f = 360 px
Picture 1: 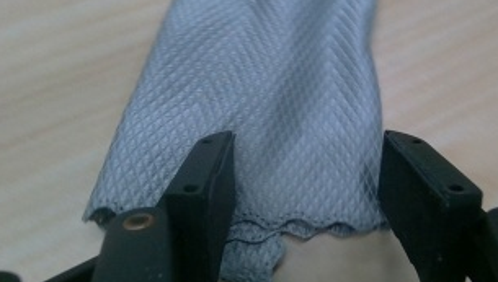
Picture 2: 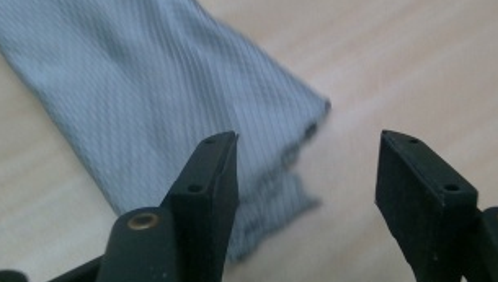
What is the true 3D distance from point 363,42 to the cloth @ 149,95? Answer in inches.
3.9 inches.
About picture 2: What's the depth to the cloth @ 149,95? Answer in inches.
5.8 inches.
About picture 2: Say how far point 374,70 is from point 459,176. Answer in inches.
3.7 inches.
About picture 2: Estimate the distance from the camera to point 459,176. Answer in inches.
2.8 inches.
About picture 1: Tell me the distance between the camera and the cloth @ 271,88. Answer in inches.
4.7 inches.
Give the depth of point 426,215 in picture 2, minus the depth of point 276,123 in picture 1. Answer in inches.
-1.4 inches.
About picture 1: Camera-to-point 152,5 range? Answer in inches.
5.7 inches.
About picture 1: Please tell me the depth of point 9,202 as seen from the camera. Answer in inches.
4.5 inches.
